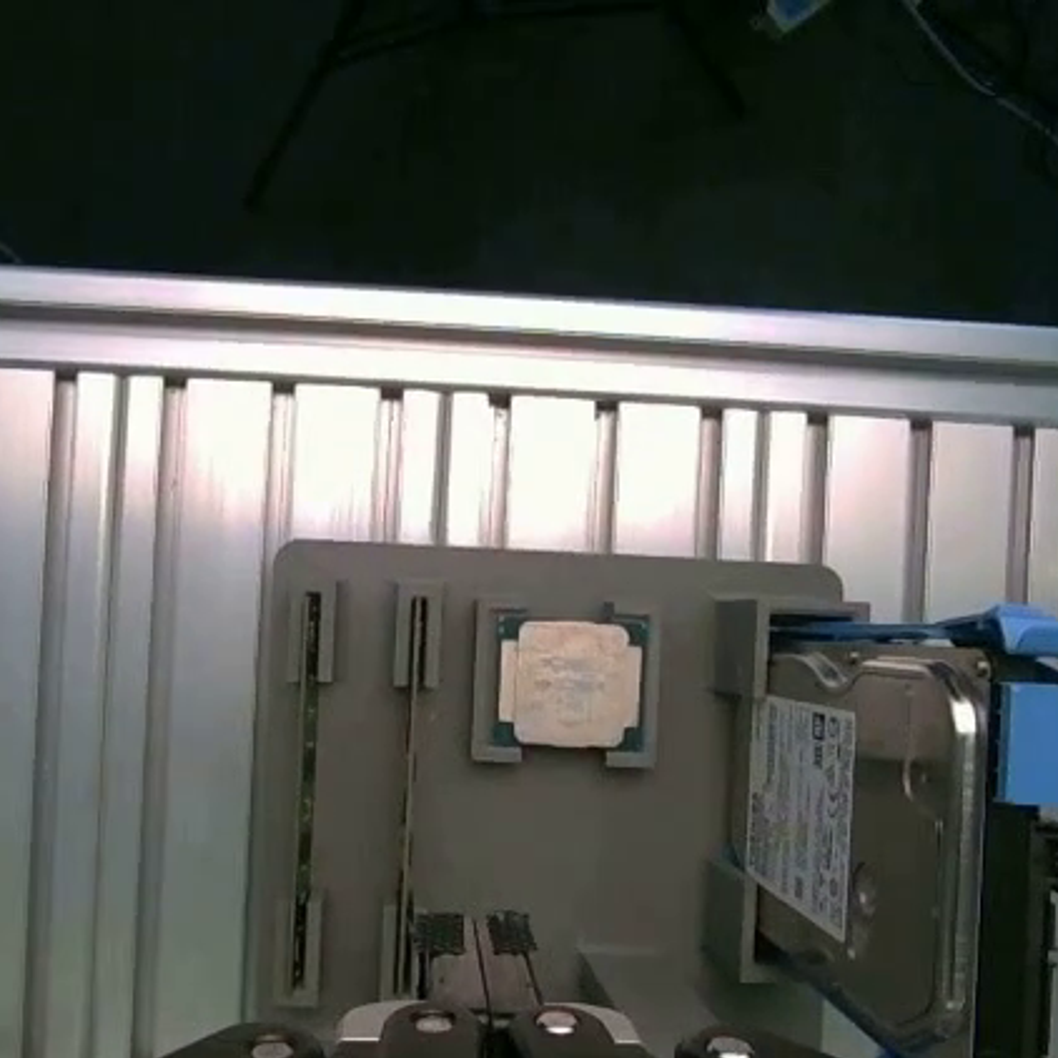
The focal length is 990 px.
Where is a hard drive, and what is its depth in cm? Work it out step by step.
Position in the image: (883, 853)
Edges: (890, 1050), (905, 644)
Span in pixels = √((905 - 890)² + (1050 - 644)²) = 406 px
Actual span ≈ 9.9 cm
Depth = focal length · actual span / span in pixels = 990 · 9.9 / 406 = 24.1 cm
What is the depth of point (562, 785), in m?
0.35
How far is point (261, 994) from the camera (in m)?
0.35
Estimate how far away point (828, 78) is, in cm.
119.9
